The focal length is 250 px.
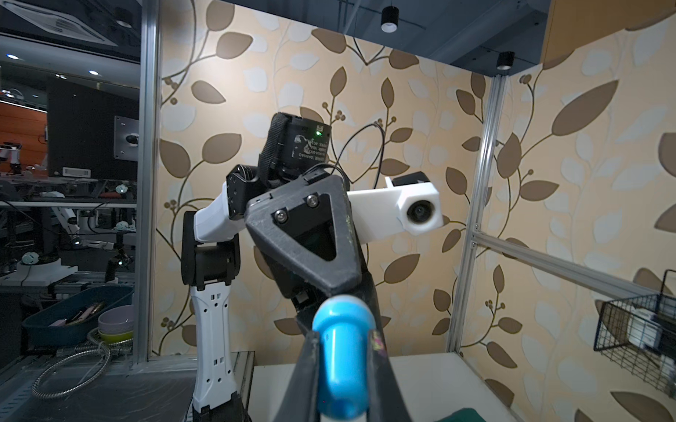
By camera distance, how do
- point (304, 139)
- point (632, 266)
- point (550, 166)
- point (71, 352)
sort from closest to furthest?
1. point (304, 139)
2. point (632, 266)
3. point (550, 166)
4. point (71, 352)

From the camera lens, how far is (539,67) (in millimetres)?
769

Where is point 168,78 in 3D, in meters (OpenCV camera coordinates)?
(-0.484, -0.354, 0.712)

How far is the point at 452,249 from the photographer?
95.1cm

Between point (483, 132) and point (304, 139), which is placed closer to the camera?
point (304, 139)

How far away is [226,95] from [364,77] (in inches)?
17.46

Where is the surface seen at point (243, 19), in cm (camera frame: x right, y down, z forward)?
(-28.1, -53.3, 73.5)

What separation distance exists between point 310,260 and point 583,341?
81.6cm

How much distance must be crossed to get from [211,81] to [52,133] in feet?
1.427

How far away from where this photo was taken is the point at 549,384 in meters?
0.649

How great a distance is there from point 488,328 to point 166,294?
1071mm

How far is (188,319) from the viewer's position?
788mm

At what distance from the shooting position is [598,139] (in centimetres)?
60.6

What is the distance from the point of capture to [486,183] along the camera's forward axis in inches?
36.60

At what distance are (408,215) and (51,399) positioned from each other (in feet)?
3.133

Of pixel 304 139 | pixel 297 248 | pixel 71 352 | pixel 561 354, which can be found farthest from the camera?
pixel 71 352

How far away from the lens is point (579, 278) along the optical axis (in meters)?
0.613

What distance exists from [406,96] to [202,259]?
78.1cm

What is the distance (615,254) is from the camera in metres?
0.555

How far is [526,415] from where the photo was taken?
2.304 ft

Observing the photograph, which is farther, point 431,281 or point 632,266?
point 431,281

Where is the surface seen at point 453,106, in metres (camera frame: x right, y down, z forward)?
(0.426, -0.358, 0.897)
